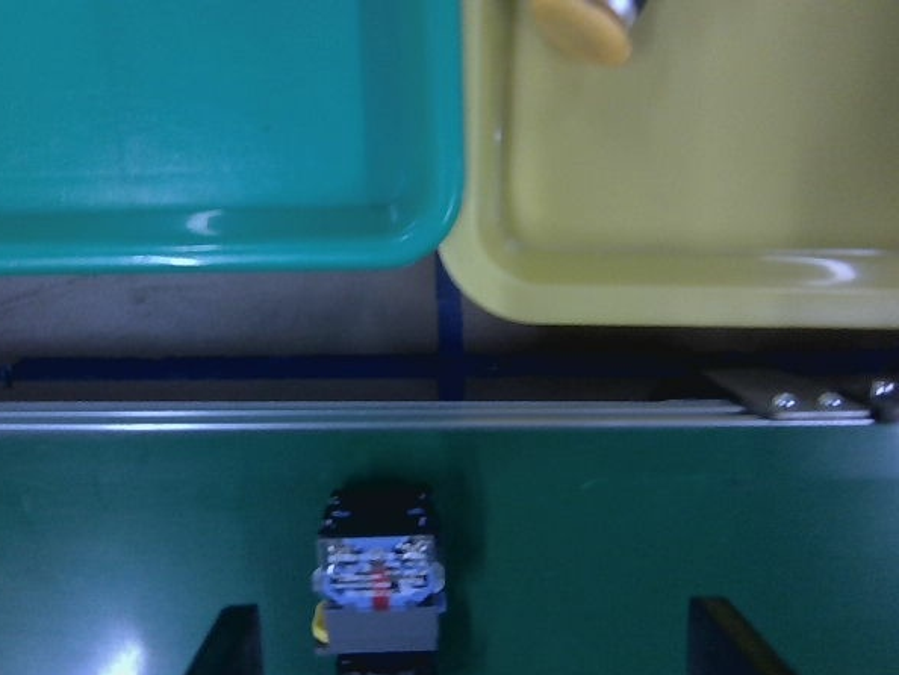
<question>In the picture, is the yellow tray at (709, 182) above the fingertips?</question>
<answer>yes</answer>
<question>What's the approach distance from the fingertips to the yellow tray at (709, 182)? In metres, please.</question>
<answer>~0.115 metres</answer>
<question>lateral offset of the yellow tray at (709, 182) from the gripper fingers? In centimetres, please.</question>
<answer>9.6 centimetres right</answer>
